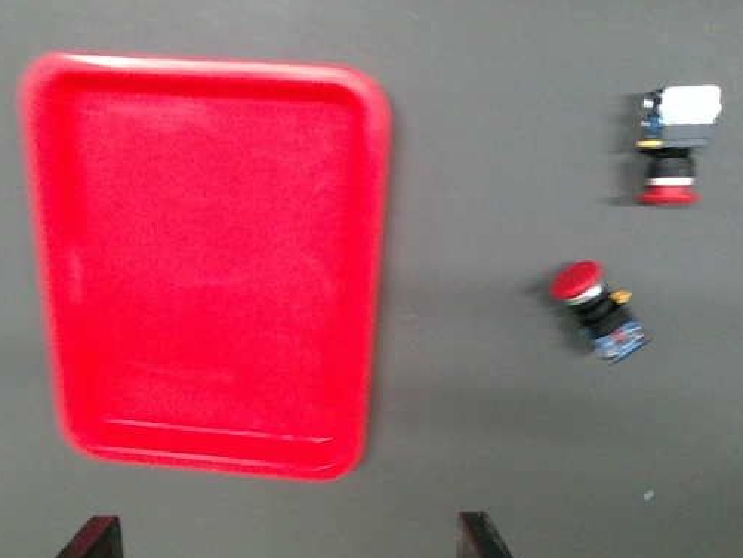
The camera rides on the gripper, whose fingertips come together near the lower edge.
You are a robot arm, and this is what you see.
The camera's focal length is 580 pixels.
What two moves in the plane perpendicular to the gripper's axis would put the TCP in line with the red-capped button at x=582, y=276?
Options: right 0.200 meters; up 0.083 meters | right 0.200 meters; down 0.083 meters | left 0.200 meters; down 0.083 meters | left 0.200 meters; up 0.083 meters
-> right 0.200 meters; up 0.083 meters
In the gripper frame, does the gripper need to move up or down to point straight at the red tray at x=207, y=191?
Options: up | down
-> up
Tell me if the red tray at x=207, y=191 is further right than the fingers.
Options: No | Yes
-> No
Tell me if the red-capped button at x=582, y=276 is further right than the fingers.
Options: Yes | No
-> Yes
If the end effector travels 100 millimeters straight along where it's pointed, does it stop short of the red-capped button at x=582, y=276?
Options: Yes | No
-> Yes
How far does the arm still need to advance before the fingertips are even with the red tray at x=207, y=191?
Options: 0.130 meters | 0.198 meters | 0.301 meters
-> 0.301 meters
